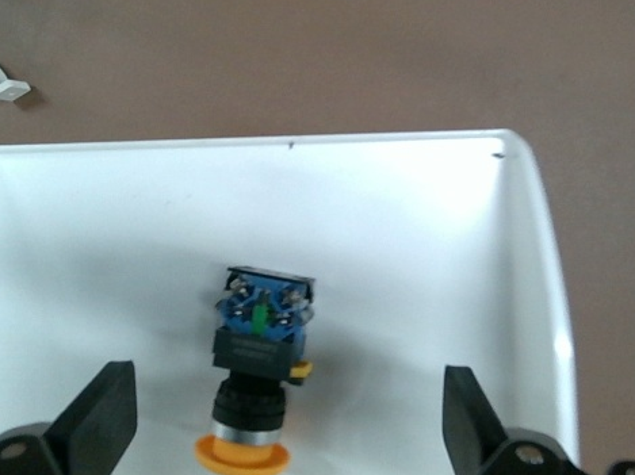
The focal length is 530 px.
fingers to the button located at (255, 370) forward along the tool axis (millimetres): 40
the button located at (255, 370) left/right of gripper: left
